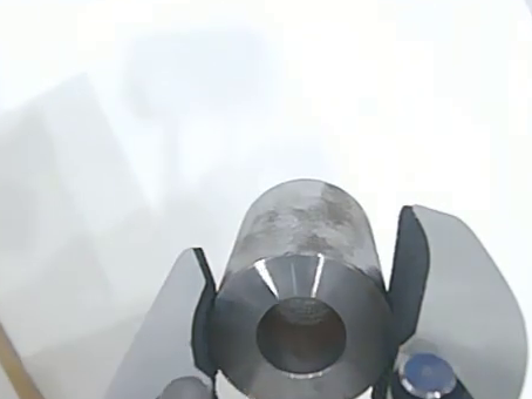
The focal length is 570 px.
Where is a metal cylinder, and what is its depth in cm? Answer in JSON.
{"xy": [300, 330], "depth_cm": 11.3}
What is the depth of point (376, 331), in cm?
10.9
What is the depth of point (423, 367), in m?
0.089
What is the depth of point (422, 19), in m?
0.249
